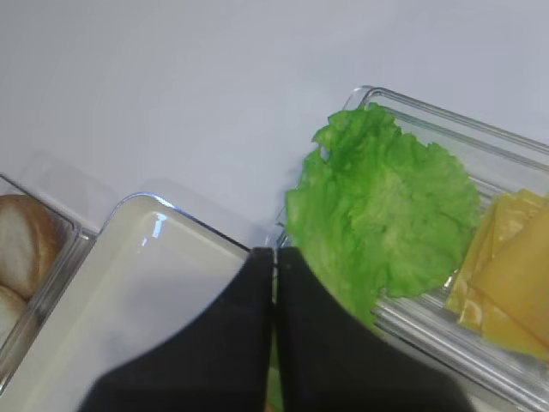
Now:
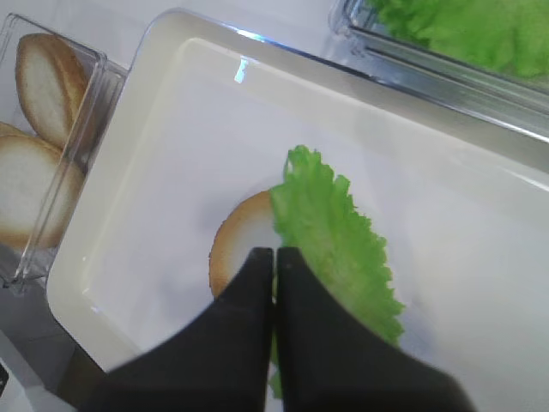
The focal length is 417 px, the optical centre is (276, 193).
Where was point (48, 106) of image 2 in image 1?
[15, 256]
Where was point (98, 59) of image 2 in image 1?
[73, 228]
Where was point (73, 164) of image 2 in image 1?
[34, 313]
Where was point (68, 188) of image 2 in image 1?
[23, 336]
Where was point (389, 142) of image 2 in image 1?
hidden
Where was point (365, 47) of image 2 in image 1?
hidden
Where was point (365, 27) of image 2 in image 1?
hidden
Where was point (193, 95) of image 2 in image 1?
[151, 258]
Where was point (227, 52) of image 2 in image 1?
[185, 228]
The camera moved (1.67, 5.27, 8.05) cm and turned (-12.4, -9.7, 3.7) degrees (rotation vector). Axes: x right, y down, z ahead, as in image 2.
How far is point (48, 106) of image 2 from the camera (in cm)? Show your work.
Same point in image 1: (15, 256)
Lens distortion: small
Without the rotation = (15, 256) rotated by (12.4, 9.7, -3.7) degrees = (108, 177)
Disparity in y = 177 − 106 = 71 px
Pixels from centre = 177 − 193 = -16 px
Depth = (focal length × move down − pixels from centre × move ahead) ÷ disparity = (417 × 5.27 − (-16) × 8.05) ÷ 71 = (2197.59 − (-128.8)) ÷ 71 = 2326.39 ÷ 71 = 32.8 cm
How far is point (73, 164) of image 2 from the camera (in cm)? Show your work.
Same point in image 1: (34, 313)
Lens distortion: small
Without the rotation = (34, 313) rotated by (12.4, 9.7, -3.7) degrees = (132, 226)
Disparity in y = 226 − 164 = 62 px
Pixels from centre = 226 − 193 = 33 px
Depth = (focal length × move down − pixels from centre × move ahead) ÷ disparity = (417 × 5.27 − 33 × 8.05) ÷ 62 = (2197.59 − 265.65) ÷ 62 = 1931.94 ÷ 62 = 31.2 cm
